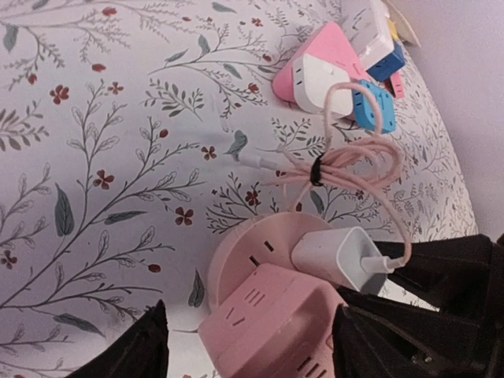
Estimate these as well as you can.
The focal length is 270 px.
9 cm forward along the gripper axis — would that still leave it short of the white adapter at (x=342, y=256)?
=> No
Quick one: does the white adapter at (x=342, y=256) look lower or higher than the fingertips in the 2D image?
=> Higher
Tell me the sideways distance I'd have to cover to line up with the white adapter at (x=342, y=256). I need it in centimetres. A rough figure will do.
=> right 4
